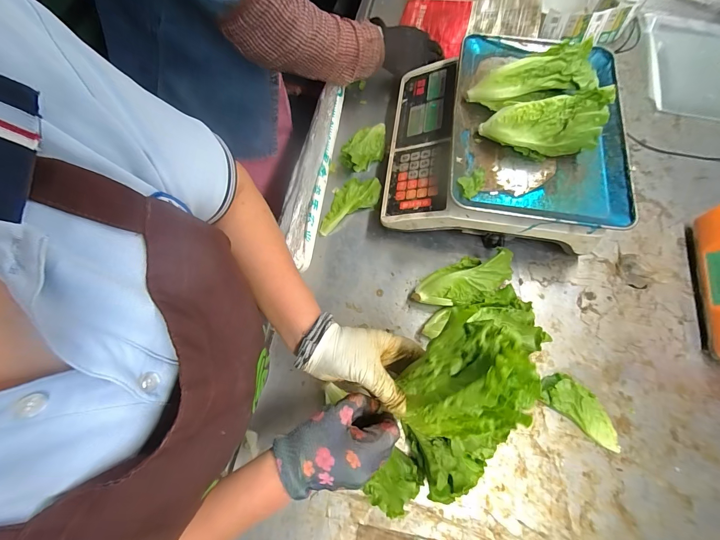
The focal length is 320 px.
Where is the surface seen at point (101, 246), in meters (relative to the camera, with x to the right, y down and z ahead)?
(-0.145, -0.013, 0.182)

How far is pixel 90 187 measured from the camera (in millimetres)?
172

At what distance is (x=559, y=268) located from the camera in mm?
503

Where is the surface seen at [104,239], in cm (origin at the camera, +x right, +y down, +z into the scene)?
(-14.5, -1.7, 18.4)

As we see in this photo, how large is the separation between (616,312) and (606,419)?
156 mm

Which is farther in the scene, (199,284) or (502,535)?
(502,535)

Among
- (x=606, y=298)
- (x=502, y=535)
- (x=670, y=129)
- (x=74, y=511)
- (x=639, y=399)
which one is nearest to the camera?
(x=74, y=511)

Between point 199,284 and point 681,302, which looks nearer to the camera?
point 199,284

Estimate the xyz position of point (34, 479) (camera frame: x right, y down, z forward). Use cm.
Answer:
(-15.7, 10.1, 15.6)

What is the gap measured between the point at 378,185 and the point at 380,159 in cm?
7.5

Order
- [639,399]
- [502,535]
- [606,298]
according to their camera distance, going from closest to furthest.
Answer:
1. [502,535]
2. [639,399]
3. [606,298]

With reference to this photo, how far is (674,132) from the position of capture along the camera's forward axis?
1.939 ft

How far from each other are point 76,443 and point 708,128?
0.953m

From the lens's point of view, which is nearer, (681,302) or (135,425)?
(135,425)

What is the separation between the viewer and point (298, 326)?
33.2 cm

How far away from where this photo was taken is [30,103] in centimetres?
13.4

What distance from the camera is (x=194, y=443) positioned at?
0.229 m

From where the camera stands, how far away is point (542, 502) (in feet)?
1.332

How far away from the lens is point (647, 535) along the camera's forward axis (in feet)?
1.293

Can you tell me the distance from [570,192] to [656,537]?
0.437 metres

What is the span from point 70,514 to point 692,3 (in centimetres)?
121.3

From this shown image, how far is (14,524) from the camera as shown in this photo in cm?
15.6

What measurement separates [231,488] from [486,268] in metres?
0.389
